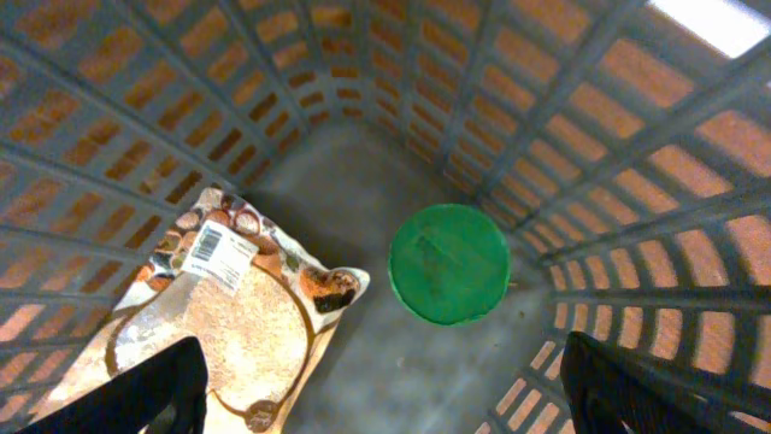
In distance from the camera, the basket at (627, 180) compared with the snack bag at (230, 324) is closer.
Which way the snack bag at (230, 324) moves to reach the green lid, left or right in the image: right.
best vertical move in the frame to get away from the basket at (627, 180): down
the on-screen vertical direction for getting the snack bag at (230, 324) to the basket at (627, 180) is up
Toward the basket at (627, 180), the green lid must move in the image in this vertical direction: up.
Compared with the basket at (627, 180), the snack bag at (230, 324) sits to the left in the photo.
